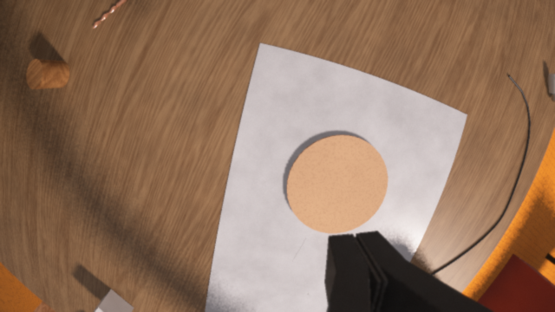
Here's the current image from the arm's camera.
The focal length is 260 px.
Q: Looking at this photo, what's the depth of the coaster @ 336,184?
A: It's about 9.7 in away.
Q: Next: depth of the plug @ 551,85 minus depth of the cylinder @ 47,74.
A: 1.1 in farther.
Q: what depth is the surface at 78,115 at
A: Looks like 9.0 in.
